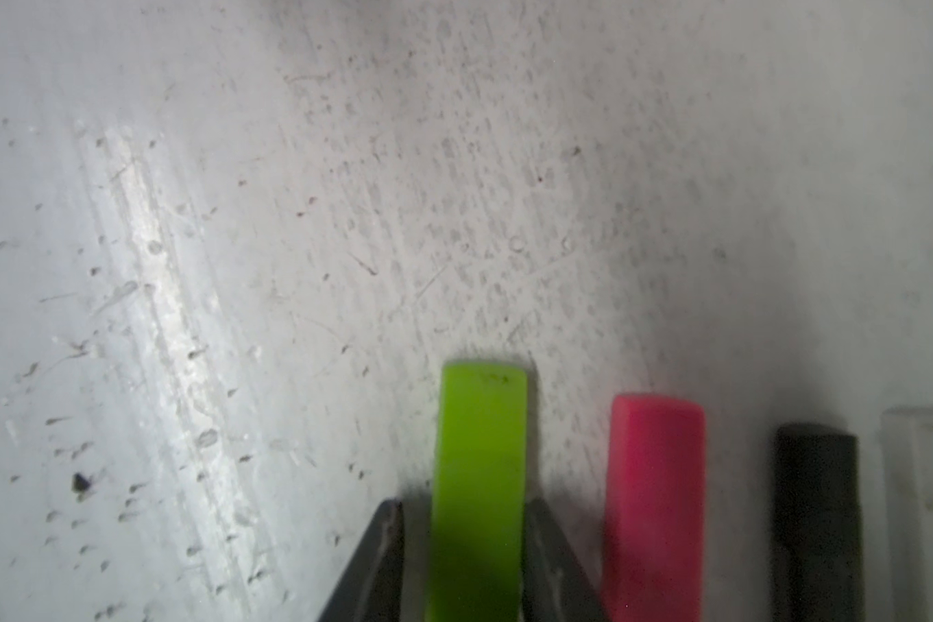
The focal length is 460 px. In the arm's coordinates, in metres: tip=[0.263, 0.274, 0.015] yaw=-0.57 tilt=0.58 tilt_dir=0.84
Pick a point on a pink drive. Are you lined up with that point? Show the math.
Pink drive: pixel (654, 518)
Where the gripper would land: (466, 526)
Error right in the picture: about 0.039 m
Error up in the picture: about 0.002 m
Picture right, in the arm's axes = (cos(yaw), sin(yaw)) = (cos(-0.57), sin(-0.57)) = (0.842, -0.540)
Picture up, in the arm's axes = (-sin(yaw), cos(yaw)) = (0.540, 0.842)
Move = error right * picture right + error up * picture up = 0.039 * (0.842, -0.540) + 0.002 * (0.540, 0.842) = (0.034, -0.019) m
Target = tip + move = (0.263, 0.274) + (0.034, -0.019) = (0.297, 0.255) m
Distance to move = sqrt(0.034^2 + (-0.019)^2) = 0.039 m
Lined up (within 0.02 m)? 0.039 >= 0.02, so no
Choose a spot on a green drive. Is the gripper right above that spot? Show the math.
Green drive: pixel (475, 459)
Where the gripper would land: (466, 526)
Error right in the picture: about 0.002 m
Error up in the picture: about 0.014 m
Picture right, in the arm's axes = (cos(yaw), sin(yaw)) = (cos(-0.57), sin(-0.57)) = (0.842, -0.540)
Picture up, in the arm's axes = (-sin(yaw), cos(yaw)) = (0.540, 0.842)
Move = error right * picture right + error up * picture up = 0.002 * (0.842, -0.540) + 0.014 * (0.540, 0.842) = (0.009, 0.011) m
Target = tip + move = (0.263, 0.274) + (0.009, 0.011) = (0.272, 0.285) m
Distance to move = sqrt(0.009^2 + 0.011^2) = 0.014 m
Lined up (within 0.02 m)? 0.014 < 0.02, so yes
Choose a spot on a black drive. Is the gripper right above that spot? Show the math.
Black drive: pixel (818, 538)
Where the gripper would land: (466, 526)
Error right in the picture: about 0.076 m
Error up in the picture: about -0.004 m
Picture right, in the arm's axes = (cos(yaw), sin(yaw)) = (cos(-0.57), sin(-0.57)) = (0.842, -0.540)
Picture up, in the arm's axes = (-sin(yaw), cos(yaw)) = (0.540, 0.842)
Move = error right * picture right + error up * picture up = 0.076 * (0.842, -0.540) + (-0.004) * (0.540, 0.842) = (0.062, -0.044) m
Target = tip + move = (0.263, 0.274) + (0.062, -0.044) = (0.325, 0.230) m
Distance to move = sqrt(0.062^2 + (-0.044)^2) = 0.076 m
Lined up (within 0.02 m)? 0.076 >= 0.02, so no
